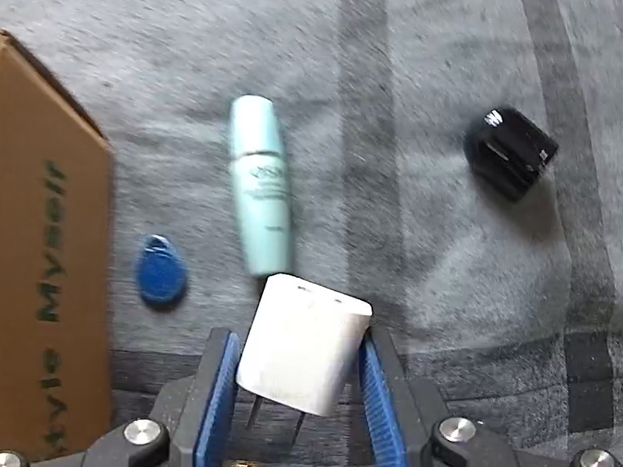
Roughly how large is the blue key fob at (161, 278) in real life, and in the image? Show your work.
Real size ≈ 3.7 cm
Edge pixels: (161, 235), (161, 311)
Apparent size = 311 - 235 = 76 px
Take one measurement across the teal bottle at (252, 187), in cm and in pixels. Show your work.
Real size ≈ 2.5 cm
Edge pixels: (232, 190), (287, 182)
Apparent size = √((287 - 232)² + (190 - 182)²) = 56 px
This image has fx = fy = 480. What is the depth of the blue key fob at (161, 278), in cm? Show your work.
Distance from the camera = focal length × real size / apparent size = 480 × 3.7 / 76 = 23.4 cm
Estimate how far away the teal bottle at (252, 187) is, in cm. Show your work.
Distance from the camera = focal length × real size / apparent size = 480 × 2.5 / 56 = 21.4 cm
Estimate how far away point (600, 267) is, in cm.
21.1
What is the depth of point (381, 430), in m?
0.087
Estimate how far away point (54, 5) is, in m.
0.264
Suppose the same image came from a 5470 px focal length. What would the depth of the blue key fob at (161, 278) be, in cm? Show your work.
Distance from the camera = focal length × real size / apparent size = 5470 × 3.7 / 76 = 266.3 cm
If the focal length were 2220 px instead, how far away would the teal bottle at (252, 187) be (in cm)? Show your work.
Distance from the camera = focal length × real size / apparent size = 2220 × 2.5 / 56 = 99.1 cm
